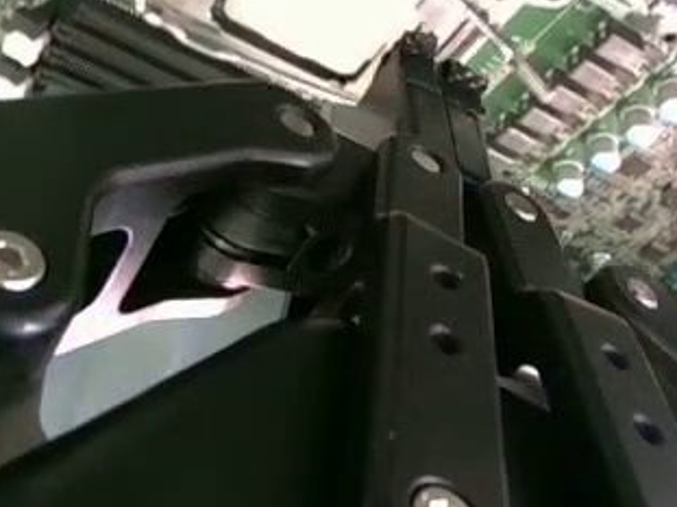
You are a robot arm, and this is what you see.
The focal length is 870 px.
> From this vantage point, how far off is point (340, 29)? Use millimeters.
approx. 211mm
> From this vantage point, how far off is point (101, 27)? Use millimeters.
approx. 228mm
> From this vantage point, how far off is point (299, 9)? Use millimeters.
approx. 208mm
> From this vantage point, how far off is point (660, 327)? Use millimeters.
approx. 112mm
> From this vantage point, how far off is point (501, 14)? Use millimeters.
approx. 203mm
